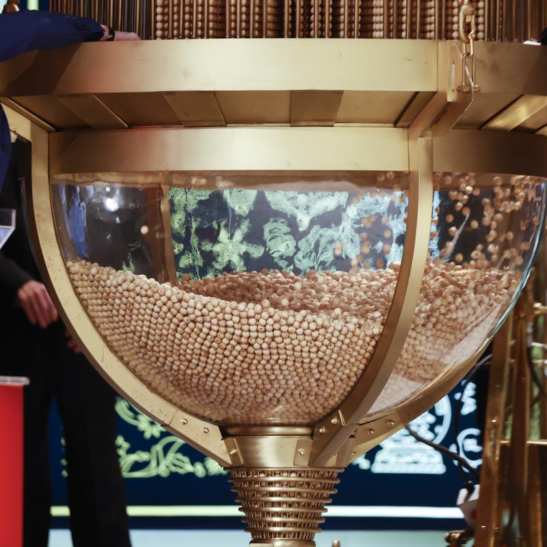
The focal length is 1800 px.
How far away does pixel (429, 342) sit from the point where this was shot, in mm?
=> approximately 4114 millimeters
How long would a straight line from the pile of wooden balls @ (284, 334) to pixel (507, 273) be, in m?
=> approximately 0.578 meters
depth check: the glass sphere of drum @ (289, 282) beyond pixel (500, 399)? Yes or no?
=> no
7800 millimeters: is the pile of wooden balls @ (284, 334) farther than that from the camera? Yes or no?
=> no
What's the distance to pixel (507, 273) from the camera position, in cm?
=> approximately 420.3 centimeters
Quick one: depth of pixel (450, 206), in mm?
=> approximately 4057 millimeters
